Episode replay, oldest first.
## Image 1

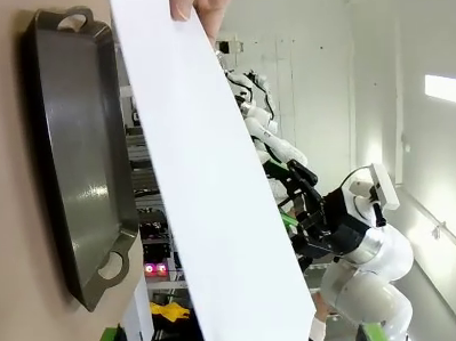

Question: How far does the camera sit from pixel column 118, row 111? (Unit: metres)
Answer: 0.70

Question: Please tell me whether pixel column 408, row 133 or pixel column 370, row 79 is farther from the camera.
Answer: pixel column 370, row 79

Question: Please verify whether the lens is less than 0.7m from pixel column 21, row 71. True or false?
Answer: true

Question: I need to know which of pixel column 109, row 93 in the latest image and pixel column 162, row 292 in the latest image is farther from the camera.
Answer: pixel column 162, row 292 in the latest image

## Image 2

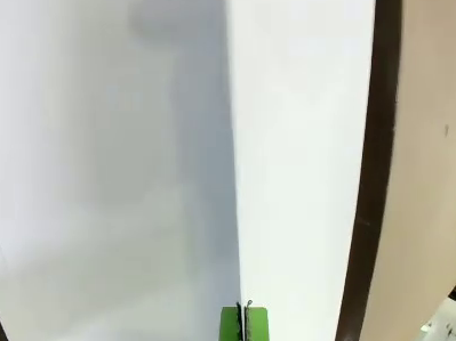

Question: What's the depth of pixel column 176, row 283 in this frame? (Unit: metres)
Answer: 0.19

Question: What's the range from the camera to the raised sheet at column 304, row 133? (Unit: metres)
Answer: 0.22

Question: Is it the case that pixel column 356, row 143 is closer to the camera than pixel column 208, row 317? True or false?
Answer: false

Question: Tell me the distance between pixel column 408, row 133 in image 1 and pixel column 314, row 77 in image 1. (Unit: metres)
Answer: 1.63

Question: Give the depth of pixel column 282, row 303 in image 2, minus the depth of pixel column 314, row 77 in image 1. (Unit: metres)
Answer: -4.58

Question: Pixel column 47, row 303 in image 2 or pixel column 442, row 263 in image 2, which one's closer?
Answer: pixel column 47, row 303 in image 2

